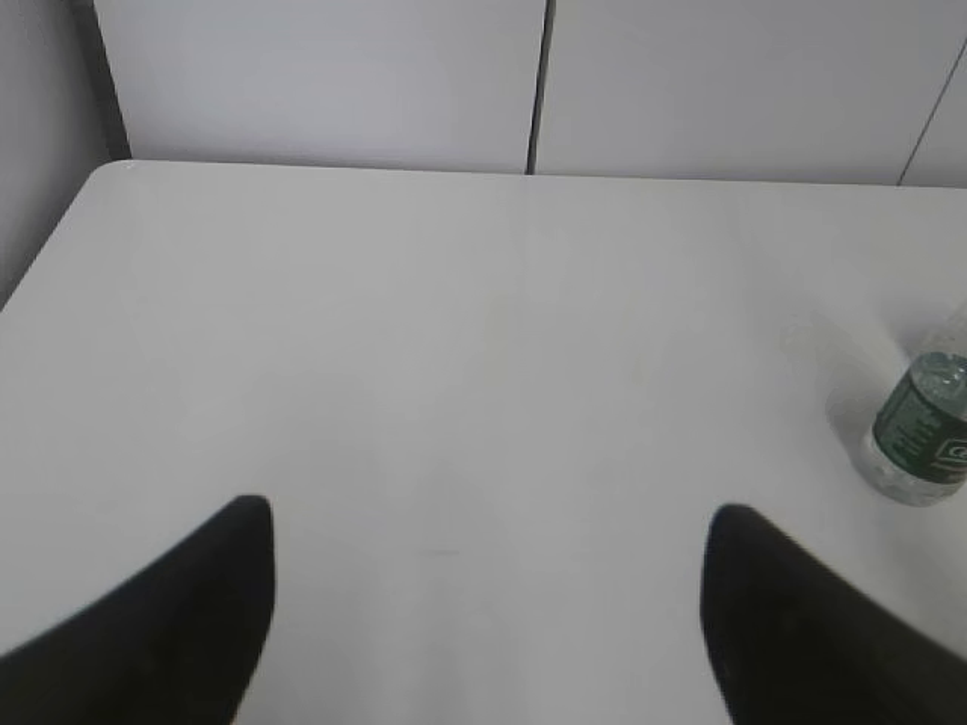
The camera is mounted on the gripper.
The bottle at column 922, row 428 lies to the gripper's right.
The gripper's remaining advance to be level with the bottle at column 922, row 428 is twenty-eight centimetres.
